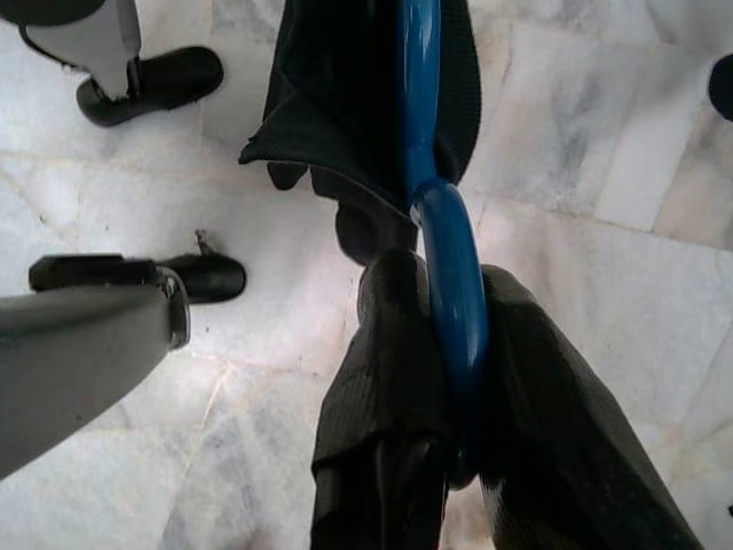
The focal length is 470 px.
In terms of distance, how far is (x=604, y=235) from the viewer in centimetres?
75.5

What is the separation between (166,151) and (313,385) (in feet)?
1.285

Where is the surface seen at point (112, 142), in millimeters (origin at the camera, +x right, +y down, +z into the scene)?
(-345, -172, 620)

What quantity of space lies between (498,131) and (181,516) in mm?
744

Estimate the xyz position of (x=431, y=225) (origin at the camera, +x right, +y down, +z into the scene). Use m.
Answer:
(0.011, -0.008, 0.081)

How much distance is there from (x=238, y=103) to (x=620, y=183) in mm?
608

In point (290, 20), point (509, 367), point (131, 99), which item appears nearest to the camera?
point (509, 367)

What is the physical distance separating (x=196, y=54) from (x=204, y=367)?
429 millimetres

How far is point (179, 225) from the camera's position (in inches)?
25.15

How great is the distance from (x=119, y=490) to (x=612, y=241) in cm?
84.2

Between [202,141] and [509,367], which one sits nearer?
[509,367]

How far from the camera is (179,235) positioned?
64.0cm

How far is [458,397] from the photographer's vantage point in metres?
0.064

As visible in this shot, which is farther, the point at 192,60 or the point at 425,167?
the point at 192,60

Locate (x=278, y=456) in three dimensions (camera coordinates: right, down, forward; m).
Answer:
(-0.134, 0.278, 0.689)

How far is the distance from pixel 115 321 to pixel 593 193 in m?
0.723

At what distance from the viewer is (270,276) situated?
666 millimetres

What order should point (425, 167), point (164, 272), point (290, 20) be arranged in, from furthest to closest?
point (164, 272), point (290, 20), point (425, 167)

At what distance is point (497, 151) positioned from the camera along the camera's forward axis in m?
0.717

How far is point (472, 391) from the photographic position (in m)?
0.064

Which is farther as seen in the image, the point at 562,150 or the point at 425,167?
the point at 562,150

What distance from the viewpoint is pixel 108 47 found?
1.317 ft

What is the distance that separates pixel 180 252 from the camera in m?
0.641
